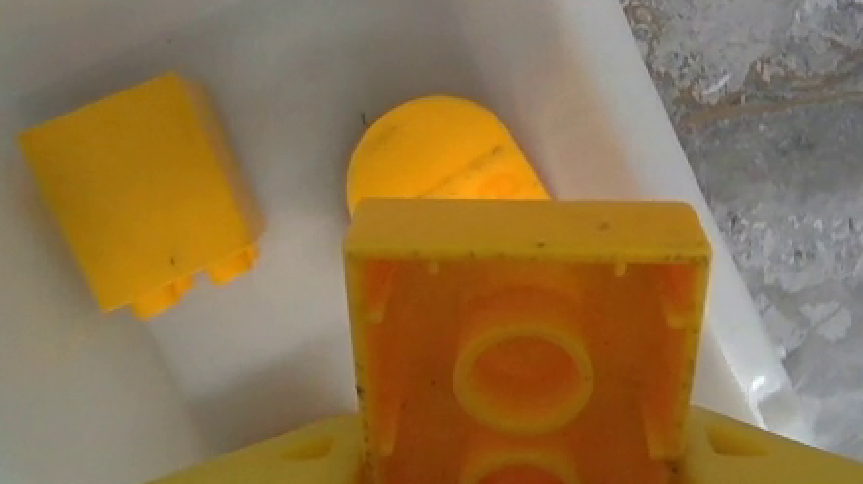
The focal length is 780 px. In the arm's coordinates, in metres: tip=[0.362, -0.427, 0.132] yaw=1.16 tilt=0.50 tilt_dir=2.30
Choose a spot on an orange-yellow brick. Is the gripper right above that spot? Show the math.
Orange-yellow brick: at (527, 361)
Spot straight below the gripper: (514, 454)
Error right in the image ≈ -0.003 m
Error up in the image ≈ 0.016 m
Image right, in the arm's axes = (cos(yaw), sin(yaw)) = (cos(1.16), sin(1.16)) = (0.399, 0.917)
Image up, in the arm's axes = (-sin(yaw), cos(yaw)) = (-0.917, 0.399)
Move = error right · image right + error up · image up = -0.003 · (0.399, 0.917) + 0.016 · (-0.917, 0.399) = (-0.016, 0.004) m
New position = tip + move = (0.362, -0.427) + (-0.016, 0.004) = (0.346, -0.423) m
Length of the move = √((-0.016)² + 0.004²) = 0.016 m
Lined up (within 0.02 m)? 0.016 < 0.02, so yes
